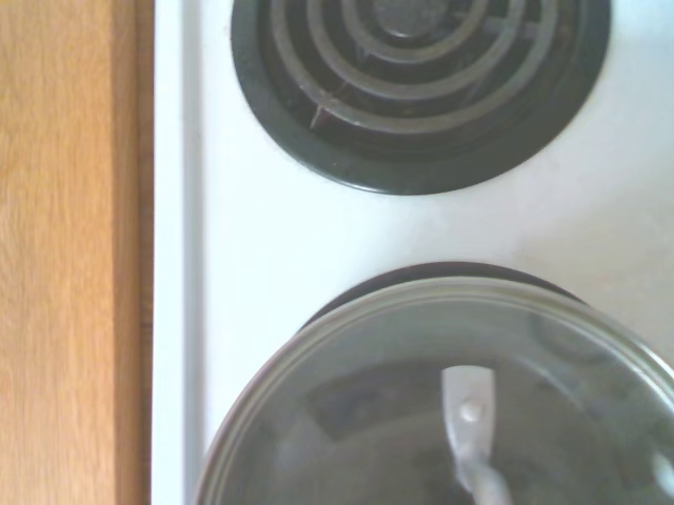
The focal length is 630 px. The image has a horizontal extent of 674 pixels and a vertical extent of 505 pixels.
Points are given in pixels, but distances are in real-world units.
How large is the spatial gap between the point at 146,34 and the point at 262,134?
3.47 inches

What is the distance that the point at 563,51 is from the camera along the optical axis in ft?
1.032

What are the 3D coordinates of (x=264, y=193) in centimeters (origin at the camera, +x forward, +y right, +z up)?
(32.3, -4.2, 3.2)

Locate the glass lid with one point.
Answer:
(421, 390)

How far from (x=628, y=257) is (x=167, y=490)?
24.8 centimetres

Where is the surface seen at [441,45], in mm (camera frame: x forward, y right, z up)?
(318, 48, 106)

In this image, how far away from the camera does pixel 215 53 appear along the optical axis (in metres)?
0.335

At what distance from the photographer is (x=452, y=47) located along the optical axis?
31.7 cm

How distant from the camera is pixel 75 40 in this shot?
34.1 cm

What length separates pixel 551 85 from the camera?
0.313 m

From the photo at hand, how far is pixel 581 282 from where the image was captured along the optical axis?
303 mm

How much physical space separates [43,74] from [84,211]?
0.080 meters

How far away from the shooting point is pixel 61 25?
34.2 centimetres

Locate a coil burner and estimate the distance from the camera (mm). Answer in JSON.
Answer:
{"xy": [421, 85], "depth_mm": 316}

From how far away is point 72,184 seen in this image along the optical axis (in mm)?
332

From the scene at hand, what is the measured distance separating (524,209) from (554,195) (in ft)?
0.052
